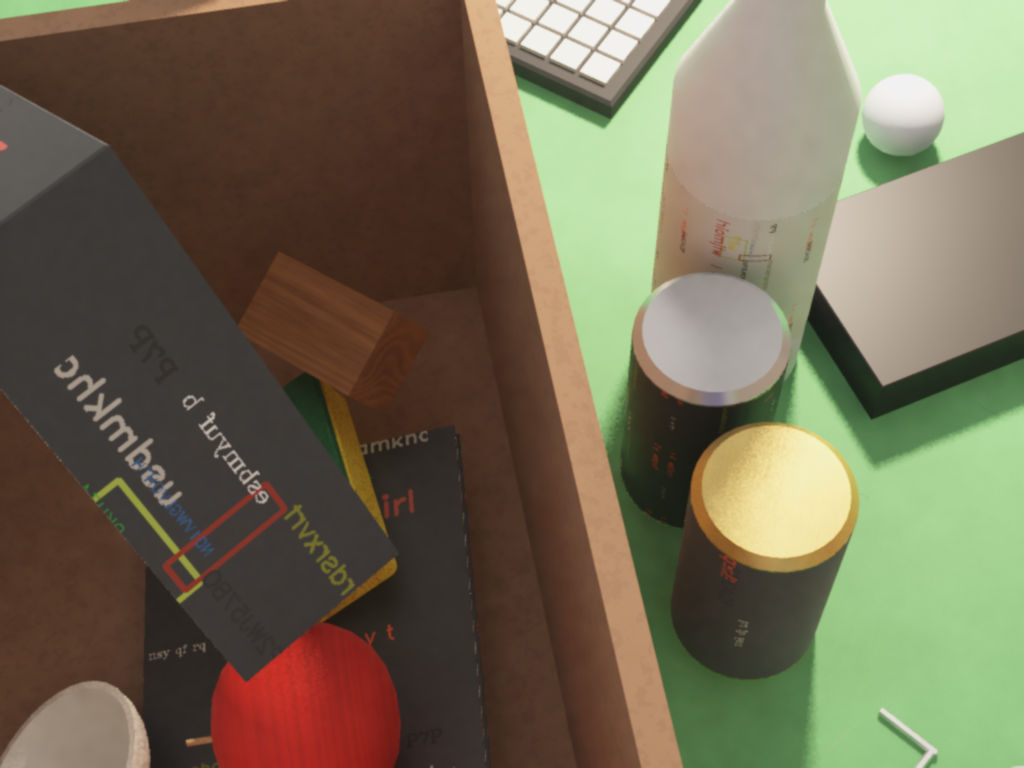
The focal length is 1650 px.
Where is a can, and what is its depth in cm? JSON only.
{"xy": [761, 548], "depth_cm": 63.1}
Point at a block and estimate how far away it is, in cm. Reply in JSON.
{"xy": [332, 332], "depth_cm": 71.1}
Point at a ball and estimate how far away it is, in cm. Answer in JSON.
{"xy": [903, 115], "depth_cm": 85.0}
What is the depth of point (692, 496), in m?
0.647
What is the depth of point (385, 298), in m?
0.834
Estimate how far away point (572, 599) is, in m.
0.609
